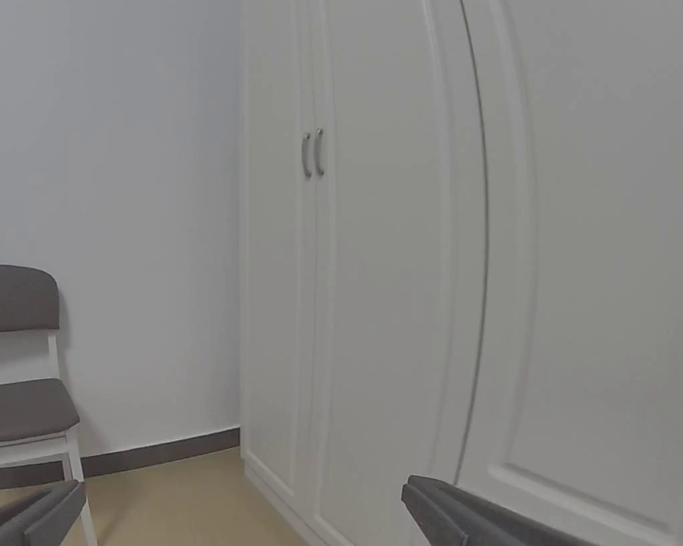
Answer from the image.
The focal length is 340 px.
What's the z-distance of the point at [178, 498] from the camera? 90.6 centimetres.
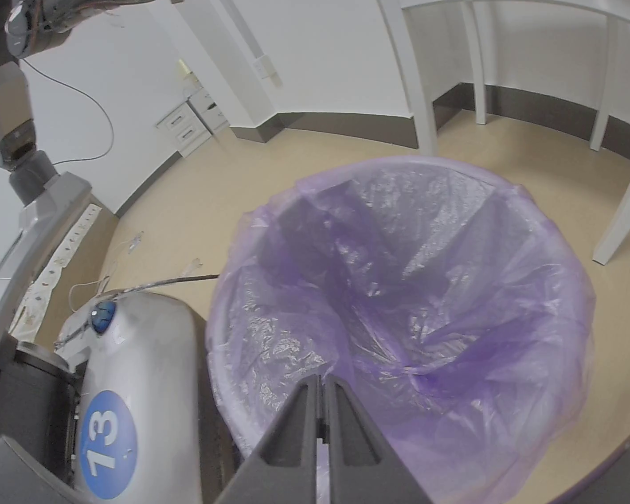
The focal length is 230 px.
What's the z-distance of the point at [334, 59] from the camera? 53.3 centimetres.
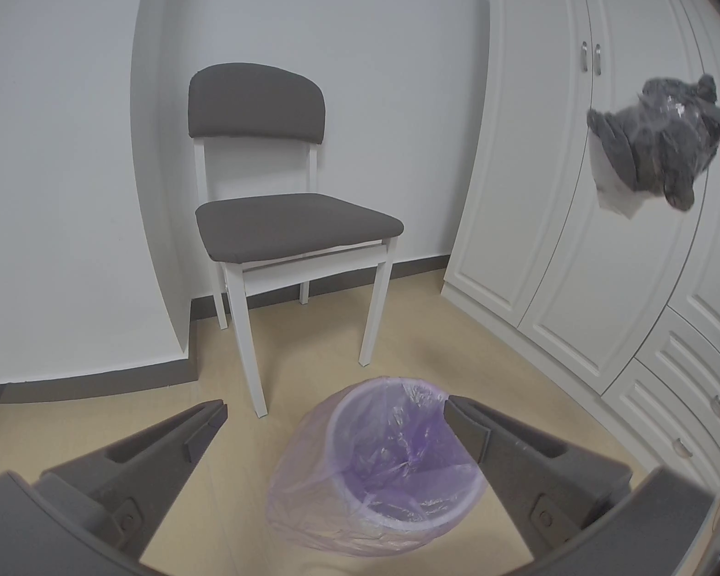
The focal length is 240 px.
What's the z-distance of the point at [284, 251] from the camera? 32.0 centimetres.
